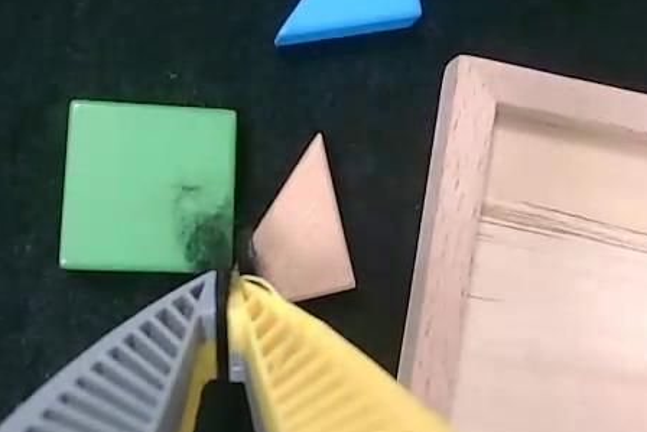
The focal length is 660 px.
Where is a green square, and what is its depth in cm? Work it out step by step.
Pixel: (150, 169)
Endpoints: (65, 184), (232, 194)
Span in the image = √((232 - 65)² + (194 - 184)²) = 167 px
Physical span ≈ 3.4 cm
Distance = focal length × physical span / span in the image = 660 × 3.4 / 167 = 13.4 cm
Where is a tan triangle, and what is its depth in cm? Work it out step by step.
Pixel: (298, 242)
Endpoints: (256, 229), (339, 210)
Span in the image = √((339 - 256)² + (229 - 210)²) = 85 px
Physical span ≈ 1.8 cm
Distance = focal length × physical span / span in the image = 660 × 1.8 / 85 = 14.0 cm
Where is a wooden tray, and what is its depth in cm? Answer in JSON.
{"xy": [571, 337], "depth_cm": 14.8}
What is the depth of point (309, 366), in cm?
10.4
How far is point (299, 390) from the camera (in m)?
0.098
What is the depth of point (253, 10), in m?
0.151
